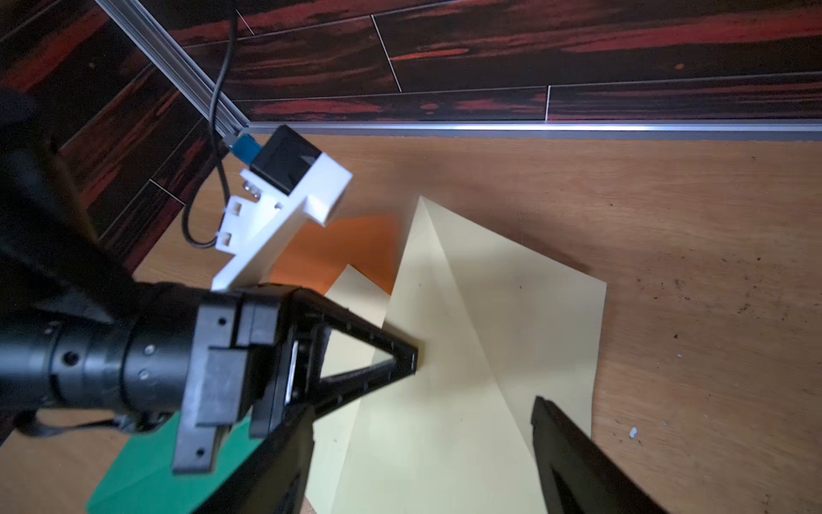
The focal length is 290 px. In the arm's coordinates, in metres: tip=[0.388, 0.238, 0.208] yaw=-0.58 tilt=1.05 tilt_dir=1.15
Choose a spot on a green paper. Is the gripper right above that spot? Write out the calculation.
Green paper: at (141, 488)
Spot straight below the gripper: (462, 434)
Gap right in the picture ≈ -0.374 m
Gap up in the picture ≈ -0.044 m
Picture right, in the arm's axes = (cos(yaw), sin(yaw)) = (cos(-0.58), sin(-0.58)) = (0.836, -0.548)
Picture up, in the arm's axes = (-sin(yaw), cos(yaw)) = (0.548, 0.836)
Move = gap right * picture right + gap up * picture up = -0.374 * (0.836, -0.548) + (-0.044) * (0.548, 0.836) = (-0.337, 0.168) m
New position = tip + move = (0.388, 0.238) + (-0.337, 0.168) = (0.051, 0.406) m
Length of the move = sqrt((-0.337)^2 + 0.168^2) = 0.377 m
Lined up (within 0.02 m)? 0.377 >= 0.02, so no
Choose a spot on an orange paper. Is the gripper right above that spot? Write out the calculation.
Orange paper: at (361, 241)
Spot straight below the gripper: (462, 434)
Gap right in the picture ≈ -0.134 m
Gap up in the picture ≈ 0.219 m
Picture right, in the arm's axes = (cos(yaw), sin(yaw)) = (cos(-0.58), sin(-0.58)) = (0.836, -0.548)
Picture up, in the arm's axes = (-sin(yaw), cos(yaw)) = (0.548, 0.836)
Move = gap right * picture right + gap up * picture up = -0.134 * (0.836, -0.548) + 0.219 * (0.548, 0.836) = (0.008, 0.257) m
New position = tip + move = (0.388, 0.238) + (0.008, 0.257) = (0.396, 0.495) m
Length of the move = sqrt(0.008^2 + 0.257^2) = 0.257 m
Lined up (within 0.02 m)? 0.257 >= 0.02, so no
